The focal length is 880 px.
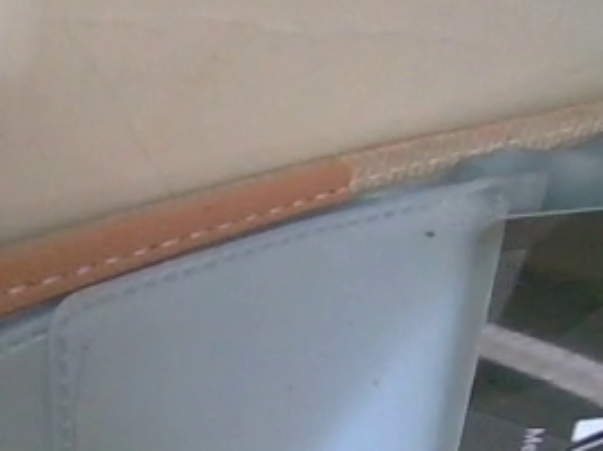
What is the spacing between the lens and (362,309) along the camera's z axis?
9.3cm

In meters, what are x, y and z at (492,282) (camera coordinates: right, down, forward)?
(0.021, 0.007, 0.104)

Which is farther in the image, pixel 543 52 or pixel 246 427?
pixel 543 52

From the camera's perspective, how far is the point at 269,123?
8.3 cm

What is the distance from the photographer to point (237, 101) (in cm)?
8.0

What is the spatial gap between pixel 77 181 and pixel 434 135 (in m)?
0.044

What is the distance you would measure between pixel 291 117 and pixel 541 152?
3.8 centimetres

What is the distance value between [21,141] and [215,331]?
25 mm

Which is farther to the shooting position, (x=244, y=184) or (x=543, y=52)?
(x=543, y=52)

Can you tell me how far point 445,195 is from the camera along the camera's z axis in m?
0.097

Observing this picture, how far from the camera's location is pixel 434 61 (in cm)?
9.6

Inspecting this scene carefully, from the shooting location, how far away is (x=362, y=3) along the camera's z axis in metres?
0.086

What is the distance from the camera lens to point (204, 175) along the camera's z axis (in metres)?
0.080

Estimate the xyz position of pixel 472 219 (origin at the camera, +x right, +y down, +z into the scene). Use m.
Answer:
(0.018, 0.000, 0.100)

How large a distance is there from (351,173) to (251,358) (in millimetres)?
21

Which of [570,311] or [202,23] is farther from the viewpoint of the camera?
[570,311]

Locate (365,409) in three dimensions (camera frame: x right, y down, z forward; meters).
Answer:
(0.007, 0.020, 0.098)

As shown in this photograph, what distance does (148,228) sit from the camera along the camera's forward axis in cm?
7.5

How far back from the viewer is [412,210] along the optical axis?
0.306 ft

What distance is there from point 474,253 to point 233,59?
0.038 metres
